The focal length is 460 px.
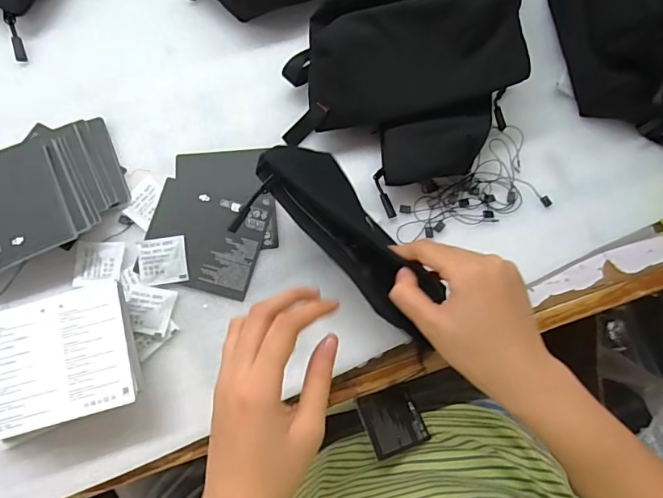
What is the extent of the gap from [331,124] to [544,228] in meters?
0.221

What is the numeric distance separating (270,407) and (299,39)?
0.365 metres

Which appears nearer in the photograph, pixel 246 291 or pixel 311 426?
pixel 311 426

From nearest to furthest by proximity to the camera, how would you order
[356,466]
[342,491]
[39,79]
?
[342,491] → [356,466] → [39,79]

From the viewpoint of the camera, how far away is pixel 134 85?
46.1 cm

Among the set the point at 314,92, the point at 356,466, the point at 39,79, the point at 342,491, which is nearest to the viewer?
the point at 342,491

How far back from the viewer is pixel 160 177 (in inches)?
16.95

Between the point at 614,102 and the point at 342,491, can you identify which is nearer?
the point at 342,491

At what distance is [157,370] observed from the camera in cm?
39.1

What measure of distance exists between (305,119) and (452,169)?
142mm

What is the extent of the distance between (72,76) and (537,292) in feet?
1.624

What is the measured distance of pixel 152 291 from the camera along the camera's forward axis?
40.2 centimetres

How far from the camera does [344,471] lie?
1.224ft

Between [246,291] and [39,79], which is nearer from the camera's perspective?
[246,291]

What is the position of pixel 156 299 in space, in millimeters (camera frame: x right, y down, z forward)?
(-150, 43, 399)

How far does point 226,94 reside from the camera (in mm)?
460

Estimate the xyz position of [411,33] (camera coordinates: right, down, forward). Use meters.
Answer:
(0.070, -0.186, 0.397)

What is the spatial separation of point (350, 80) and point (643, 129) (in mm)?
286

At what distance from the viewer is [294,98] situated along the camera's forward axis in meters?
0.453

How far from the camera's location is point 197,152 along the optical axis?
1.443ft

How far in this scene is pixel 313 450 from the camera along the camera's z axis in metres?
0.276

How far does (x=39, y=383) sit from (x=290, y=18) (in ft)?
1.310

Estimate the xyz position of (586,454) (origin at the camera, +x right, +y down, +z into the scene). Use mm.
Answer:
(160, 128, 283)
